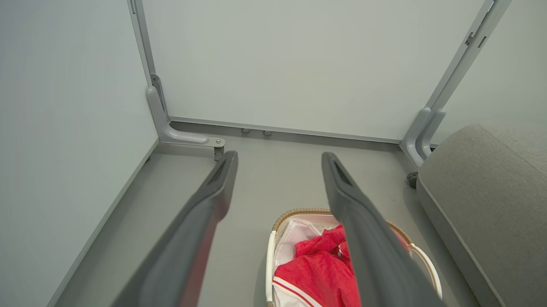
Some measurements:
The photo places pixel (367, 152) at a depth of 878 mm.
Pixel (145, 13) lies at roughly 561 mm from the camera.
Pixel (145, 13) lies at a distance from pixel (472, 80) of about 1067 mm.
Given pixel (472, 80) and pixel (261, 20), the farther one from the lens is pixel (472, 80).
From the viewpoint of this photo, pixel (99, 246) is 475 mm away.
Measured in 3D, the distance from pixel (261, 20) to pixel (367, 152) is 648 mm.
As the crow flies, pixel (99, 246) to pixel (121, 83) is 391 mm.
